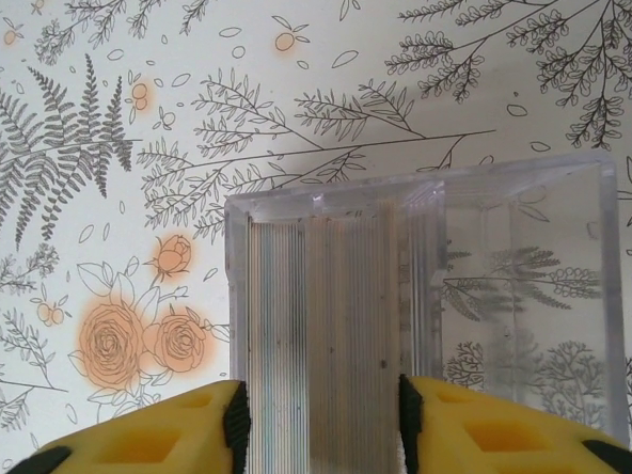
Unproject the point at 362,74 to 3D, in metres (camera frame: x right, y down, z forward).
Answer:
(0.018, -0.065, 0.166)

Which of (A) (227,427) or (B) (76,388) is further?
(B) (76,388)

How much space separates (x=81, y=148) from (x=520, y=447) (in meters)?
0.23

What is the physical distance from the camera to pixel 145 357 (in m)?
0.20

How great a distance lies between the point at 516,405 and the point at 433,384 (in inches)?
0.61

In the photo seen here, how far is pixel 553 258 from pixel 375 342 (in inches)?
3.12

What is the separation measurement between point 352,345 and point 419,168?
82 mm

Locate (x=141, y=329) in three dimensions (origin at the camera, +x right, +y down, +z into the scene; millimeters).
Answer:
(-83, 44, 197)

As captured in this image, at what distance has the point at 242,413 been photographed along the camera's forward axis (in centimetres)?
8.8

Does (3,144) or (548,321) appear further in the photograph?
(3,144)

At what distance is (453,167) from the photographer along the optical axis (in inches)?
5.98

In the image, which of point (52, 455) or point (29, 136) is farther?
point (29, 136)

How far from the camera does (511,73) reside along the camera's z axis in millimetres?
147

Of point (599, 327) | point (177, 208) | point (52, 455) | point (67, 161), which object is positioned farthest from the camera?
point (67, 161)

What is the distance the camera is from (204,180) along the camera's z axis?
0.619ft

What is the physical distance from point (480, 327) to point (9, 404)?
9.67 inches

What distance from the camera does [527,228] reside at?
5.60 inches

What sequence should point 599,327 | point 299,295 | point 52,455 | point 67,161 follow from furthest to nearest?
point 67,161 → point 599,327 → point 299,295 → point 52,455

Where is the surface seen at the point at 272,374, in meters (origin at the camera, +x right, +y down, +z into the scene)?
(-0.011, 0.036, 0.110)

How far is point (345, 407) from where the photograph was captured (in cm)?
10.0

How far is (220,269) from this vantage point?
18.3cm

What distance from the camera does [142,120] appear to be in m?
0.20

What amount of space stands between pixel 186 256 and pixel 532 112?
15.1cm
